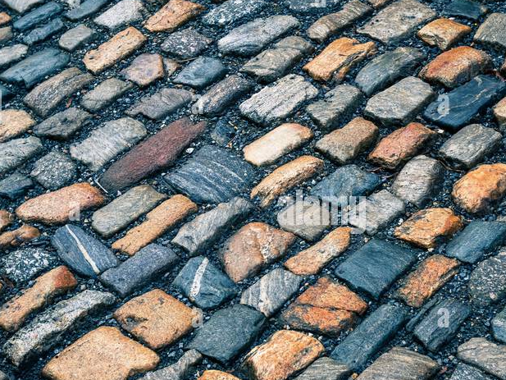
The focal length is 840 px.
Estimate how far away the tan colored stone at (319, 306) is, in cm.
270.7
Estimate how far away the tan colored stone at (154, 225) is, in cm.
309.6
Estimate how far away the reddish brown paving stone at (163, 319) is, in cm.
276.2
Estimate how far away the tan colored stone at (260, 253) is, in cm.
294.1
